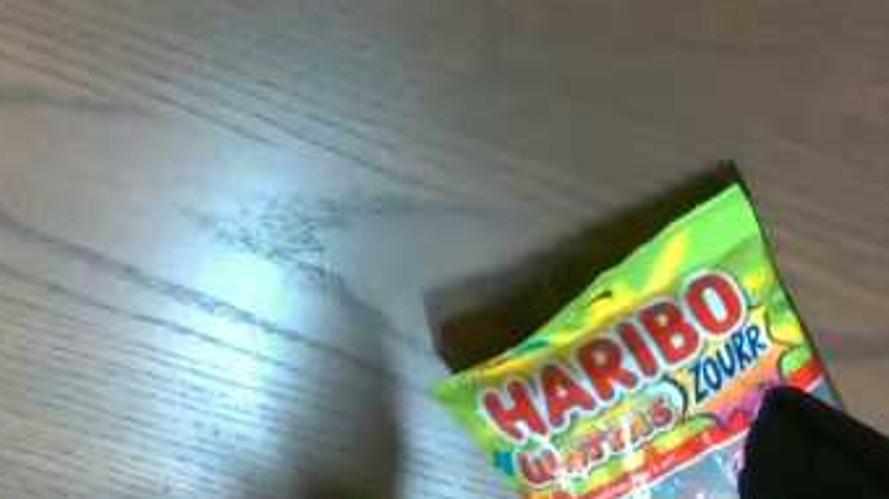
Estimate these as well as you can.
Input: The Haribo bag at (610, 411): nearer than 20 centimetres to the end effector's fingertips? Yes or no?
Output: No.
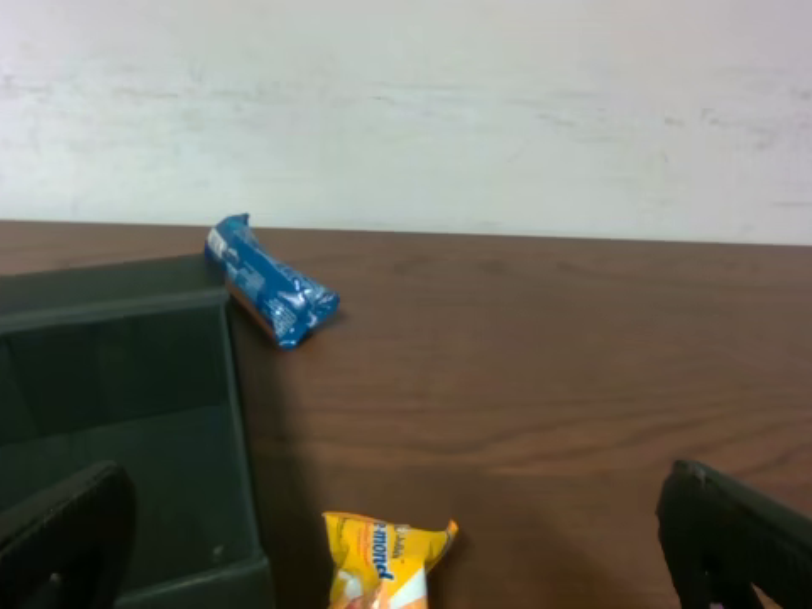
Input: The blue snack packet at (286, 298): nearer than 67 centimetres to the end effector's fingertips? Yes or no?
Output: Yes.
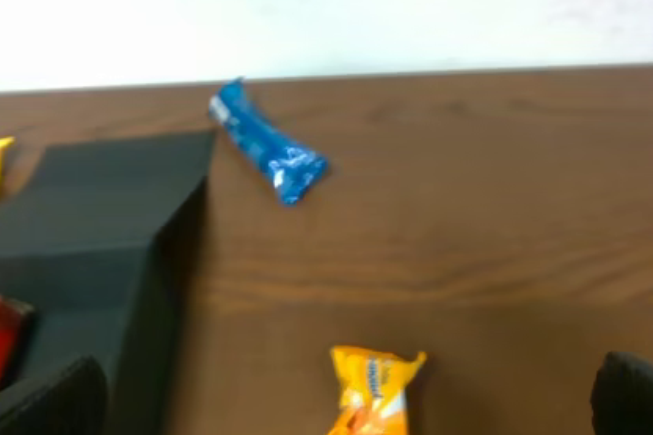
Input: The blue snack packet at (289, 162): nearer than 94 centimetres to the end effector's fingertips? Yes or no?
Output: Yes.
